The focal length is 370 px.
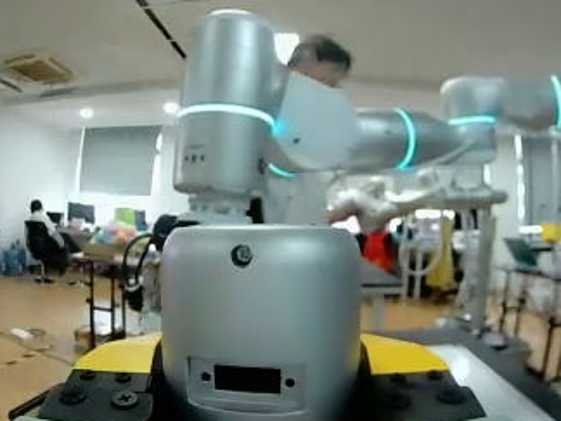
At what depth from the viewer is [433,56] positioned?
10.432ft

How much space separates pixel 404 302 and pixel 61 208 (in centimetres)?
516.9

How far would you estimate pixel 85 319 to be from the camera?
9.666ft

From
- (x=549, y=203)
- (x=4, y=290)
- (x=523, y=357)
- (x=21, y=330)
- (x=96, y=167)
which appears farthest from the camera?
(x=96, y=167)

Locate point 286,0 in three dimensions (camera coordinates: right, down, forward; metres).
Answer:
(0.056, -1.577, 2.453)

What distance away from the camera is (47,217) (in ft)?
14.506

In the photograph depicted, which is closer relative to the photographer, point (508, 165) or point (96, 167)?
point (508, 165)

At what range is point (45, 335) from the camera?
2345 millimetres

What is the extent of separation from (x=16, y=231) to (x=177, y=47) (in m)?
3.562

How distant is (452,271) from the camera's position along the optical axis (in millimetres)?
3987

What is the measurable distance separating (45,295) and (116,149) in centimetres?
242.4

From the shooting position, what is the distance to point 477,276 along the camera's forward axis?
2.102 meters

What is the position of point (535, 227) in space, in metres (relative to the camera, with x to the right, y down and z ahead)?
(3.419, 0.302, 4.062)

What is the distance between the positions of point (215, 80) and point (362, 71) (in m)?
3.811

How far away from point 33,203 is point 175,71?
2.837 meters

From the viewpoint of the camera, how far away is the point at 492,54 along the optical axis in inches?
116.32

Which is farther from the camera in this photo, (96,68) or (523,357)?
(96,68)

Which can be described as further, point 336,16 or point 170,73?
point 170,73

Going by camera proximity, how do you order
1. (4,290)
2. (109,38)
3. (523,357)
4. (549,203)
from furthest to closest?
(549,203), (4,290), (109,38), (523,357)

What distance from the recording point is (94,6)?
231.7 centimetres

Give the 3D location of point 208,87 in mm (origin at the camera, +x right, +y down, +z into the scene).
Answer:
(-67, -115, 327)

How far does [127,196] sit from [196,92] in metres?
5.048

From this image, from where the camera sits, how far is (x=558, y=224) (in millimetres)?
3784
